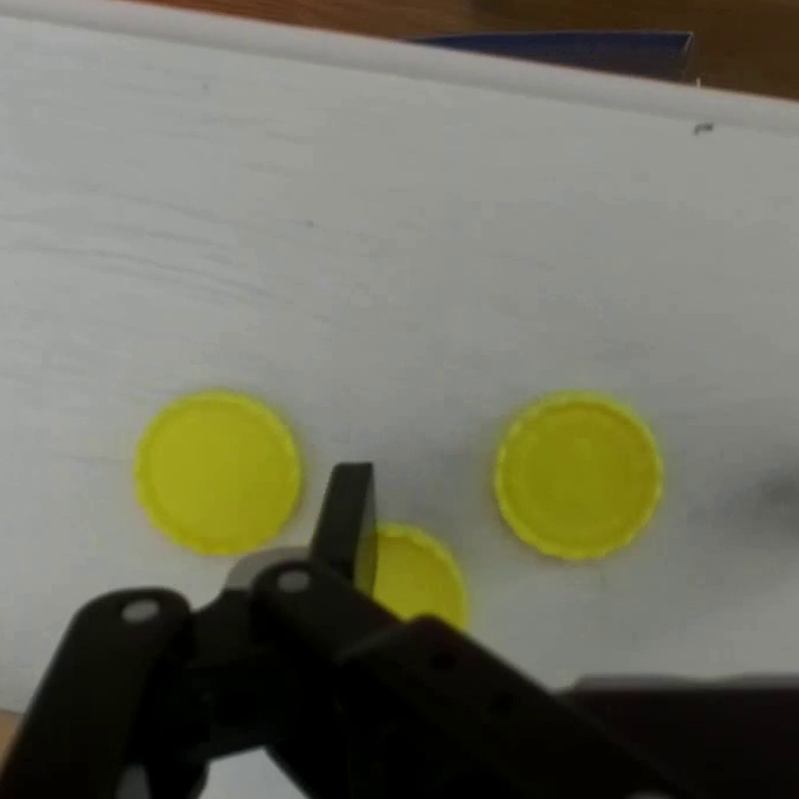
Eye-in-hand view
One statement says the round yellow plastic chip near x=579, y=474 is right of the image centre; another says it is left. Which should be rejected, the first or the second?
The second.
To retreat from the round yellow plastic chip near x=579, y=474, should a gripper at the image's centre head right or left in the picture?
Left.
